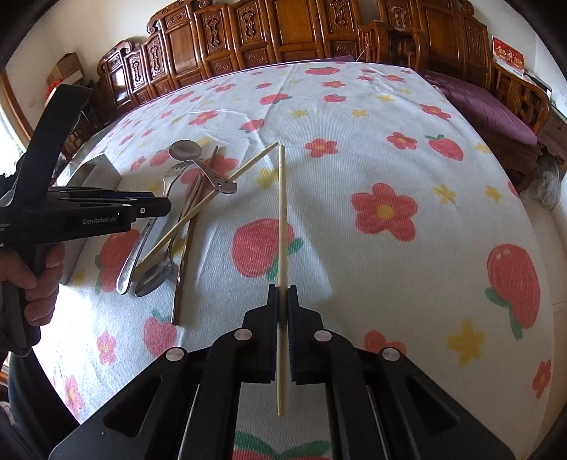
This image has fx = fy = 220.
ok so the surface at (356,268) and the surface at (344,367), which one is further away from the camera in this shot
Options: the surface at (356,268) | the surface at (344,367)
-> the surface at (356,268)
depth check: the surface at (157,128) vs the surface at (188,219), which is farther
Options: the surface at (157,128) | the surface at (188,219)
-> the surface at (157,128)
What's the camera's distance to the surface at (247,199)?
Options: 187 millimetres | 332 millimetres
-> 187 millimetres
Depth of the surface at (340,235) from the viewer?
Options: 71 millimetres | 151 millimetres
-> 151 millimetres
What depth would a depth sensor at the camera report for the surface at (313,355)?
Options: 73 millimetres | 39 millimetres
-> 73 millimetres
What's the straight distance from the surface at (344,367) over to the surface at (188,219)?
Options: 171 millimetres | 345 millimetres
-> 171 millimetres
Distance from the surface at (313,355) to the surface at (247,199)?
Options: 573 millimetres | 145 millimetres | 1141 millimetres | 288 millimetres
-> 145 millimetres
